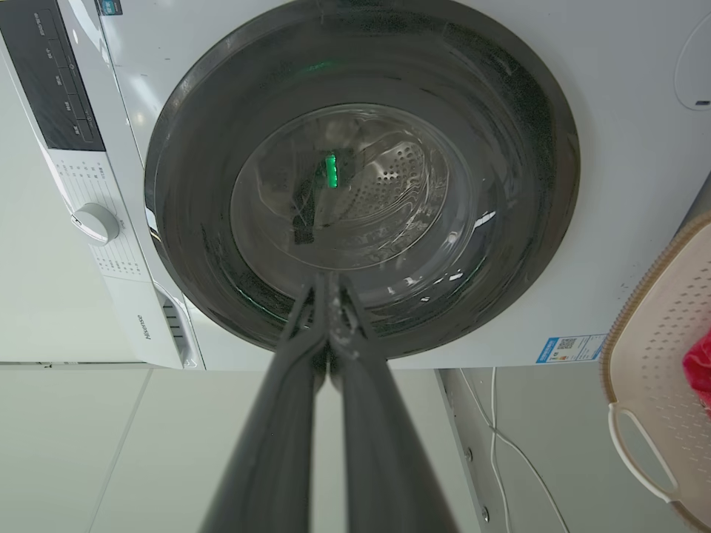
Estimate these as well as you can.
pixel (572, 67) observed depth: 385 millimetres.
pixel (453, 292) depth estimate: 529 millimetres.
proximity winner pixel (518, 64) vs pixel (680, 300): Pixel (518, 64).
